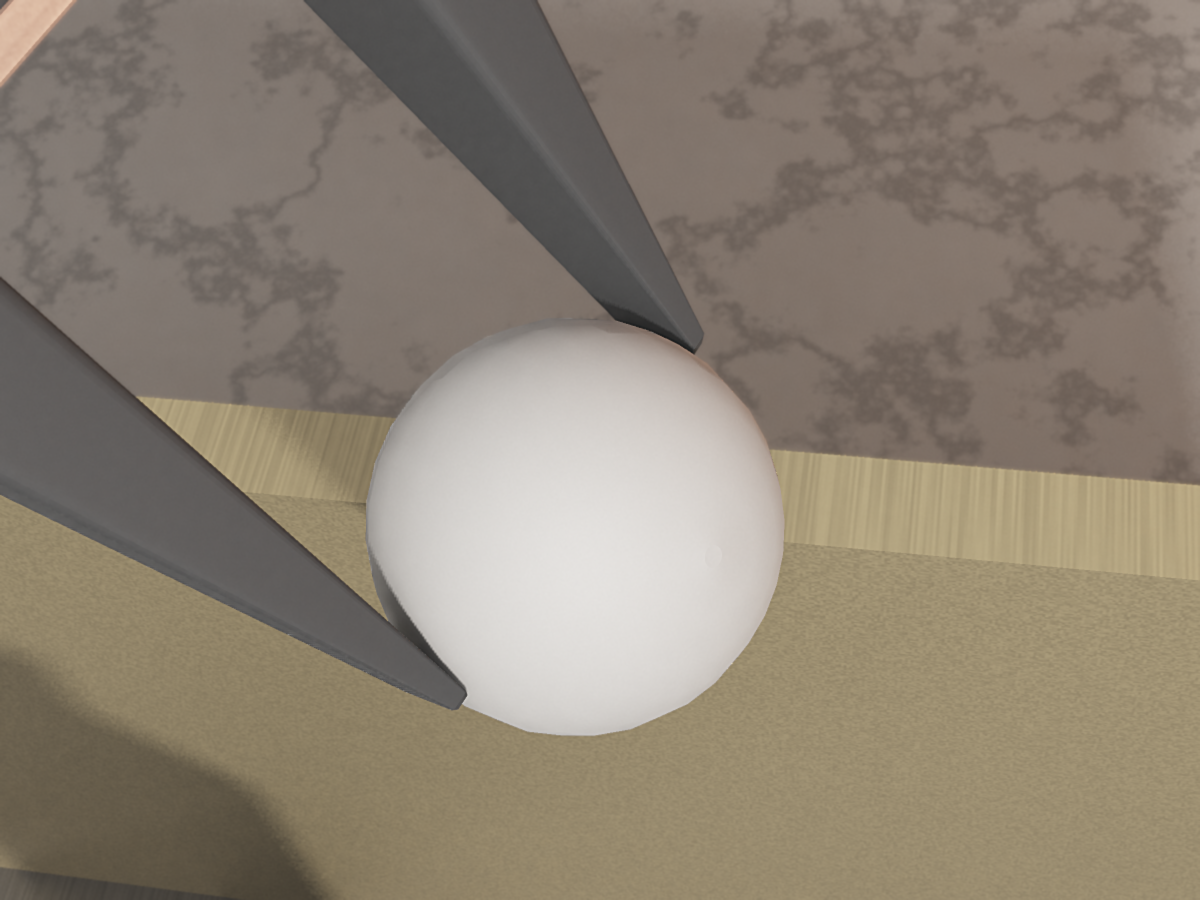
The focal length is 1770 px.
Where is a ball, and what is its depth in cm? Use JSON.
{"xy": [576, 525], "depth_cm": 25.0}
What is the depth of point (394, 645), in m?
0.25
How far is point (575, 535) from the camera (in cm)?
25.0
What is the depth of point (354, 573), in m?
0.36
